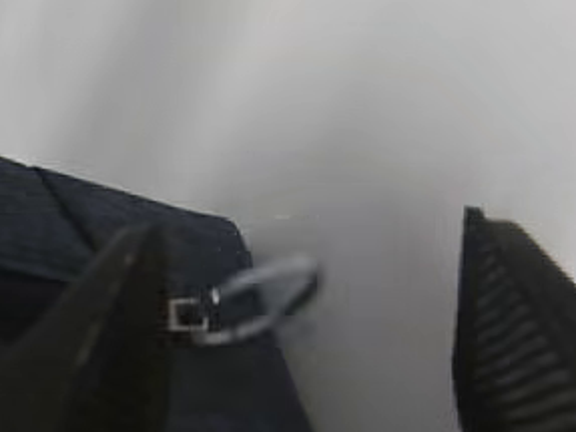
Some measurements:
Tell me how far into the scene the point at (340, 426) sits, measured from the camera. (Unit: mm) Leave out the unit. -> 259
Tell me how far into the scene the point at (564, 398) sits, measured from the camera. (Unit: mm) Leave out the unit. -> 84
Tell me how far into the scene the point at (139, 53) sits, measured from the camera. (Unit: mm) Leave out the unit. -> 375
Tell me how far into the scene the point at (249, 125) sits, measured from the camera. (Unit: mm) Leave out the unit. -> 321
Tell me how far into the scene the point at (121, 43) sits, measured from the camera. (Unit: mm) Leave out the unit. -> 384
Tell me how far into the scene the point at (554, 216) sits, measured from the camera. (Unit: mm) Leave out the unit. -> 241
